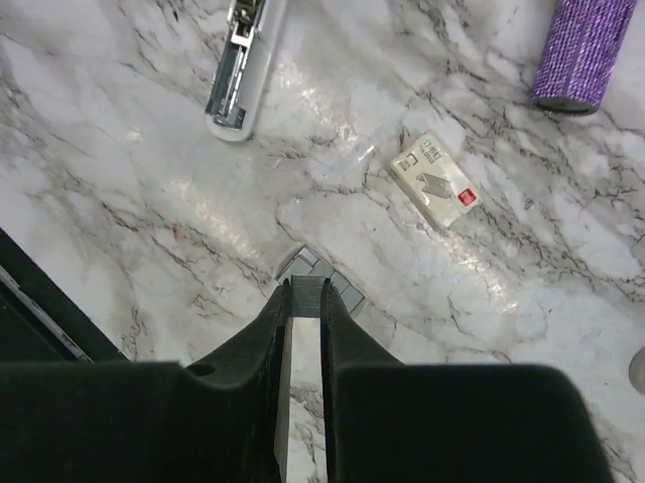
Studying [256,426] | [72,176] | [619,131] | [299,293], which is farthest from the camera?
[72,176]

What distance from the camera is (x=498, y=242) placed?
256 millimetres

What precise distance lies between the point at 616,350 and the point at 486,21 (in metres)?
0.23

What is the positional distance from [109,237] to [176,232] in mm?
48

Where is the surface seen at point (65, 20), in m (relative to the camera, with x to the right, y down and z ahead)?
(-0.168, -0.144, 0.253)

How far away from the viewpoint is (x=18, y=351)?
0.28 m

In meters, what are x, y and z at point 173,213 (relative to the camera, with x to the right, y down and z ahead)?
(-0.102, -0.020, 0.265)

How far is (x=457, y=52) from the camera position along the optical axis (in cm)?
24.3

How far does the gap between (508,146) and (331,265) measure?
13.6 cm

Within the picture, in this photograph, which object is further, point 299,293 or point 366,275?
point 366,275

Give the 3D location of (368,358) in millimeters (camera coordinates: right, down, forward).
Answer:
(9, 24, 81)

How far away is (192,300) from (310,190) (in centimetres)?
11.1

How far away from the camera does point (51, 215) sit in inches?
10.62

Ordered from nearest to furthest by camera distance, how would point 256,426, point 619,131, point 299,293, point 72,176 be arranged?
point 256,426, point 299,293, point 619,131, point 72,176

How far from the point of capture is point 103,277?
273mm

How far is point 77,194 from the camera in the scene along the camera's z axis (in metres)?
0.27

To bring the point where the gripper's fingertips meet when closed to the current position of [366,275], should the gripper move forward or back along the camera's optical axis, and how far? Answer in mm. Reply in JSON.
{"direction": "forward", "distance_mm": 114}

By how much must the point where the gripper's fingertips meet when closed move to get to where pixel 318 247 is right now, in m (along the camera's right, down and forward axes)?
(0.002, -0.017, 0.113)

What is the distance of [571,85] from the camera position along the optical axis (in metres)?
0.21

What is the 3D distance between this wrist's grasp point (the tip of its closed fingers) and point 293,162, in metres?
0.13

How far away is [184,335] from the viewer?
0.28m

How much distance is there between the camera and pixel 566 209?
251mm

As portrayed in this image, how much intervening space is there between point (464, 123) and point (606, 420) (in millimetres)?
223

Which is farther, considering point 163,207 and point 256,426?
point 163,207

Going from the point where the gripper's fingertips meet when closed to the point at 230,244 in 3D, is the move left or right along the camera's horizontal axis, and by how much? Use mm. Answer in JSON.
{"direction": "left", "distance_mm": 58}

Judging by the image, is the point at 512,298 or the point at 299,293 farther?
the point at 512,298

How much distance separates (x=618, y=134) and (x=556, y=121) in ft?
0.13
